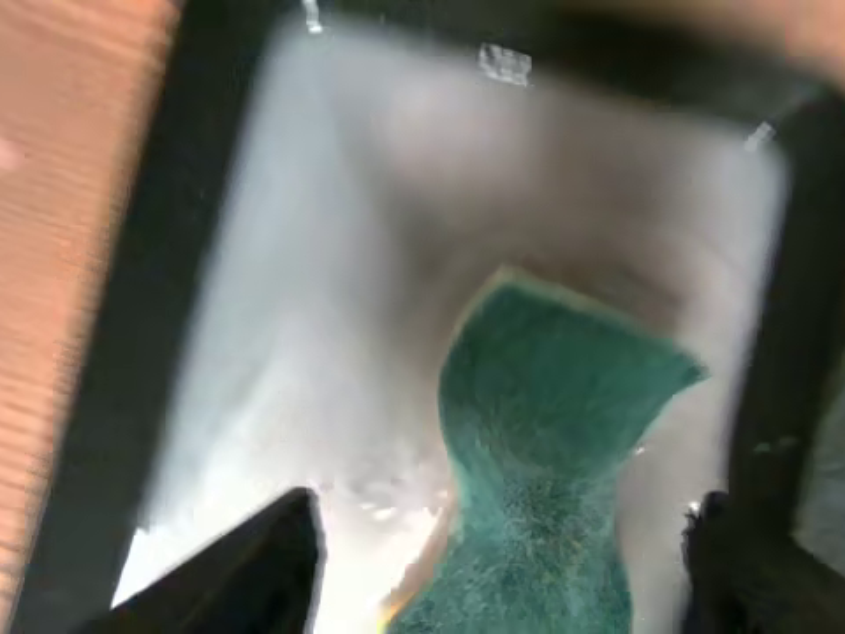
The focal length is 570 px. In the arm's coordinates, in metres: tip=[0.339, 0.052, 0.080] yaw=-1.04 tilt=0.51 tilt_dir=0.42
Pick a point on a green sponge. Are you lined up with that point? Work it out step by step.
Green sponge: at (560, 379)
Where the gripper would land: (490, 456)
Gap right in the picture ≈ 0.018 m
Gap up in the picture ≈ 0.021 m
Picture right, in the arm's axes = (cos(yaw), sin(yaw)) = (cos(-1.04), sin(-1.04)) = (0.506, -0.862)
Picture up, in the arm's axes = (-sin(yaw), cos(yaw)) = (0.862, 0.506)
Move = gap right × picture right + gap up × picture up = 0.018 × (0.506, -0.862) + 0.021 × (0.862, 0.506) = (0.027, -0.005) m
New position = tip + move = (0.339, 0.052) + (0.027, -0.005) = (0.366, 0.047) m
Length of the move = √(0.027² + (-0.005)²) = 0.027 m
Lined up (within 0.02 m)? 0.027 ≥ 0.02, so no
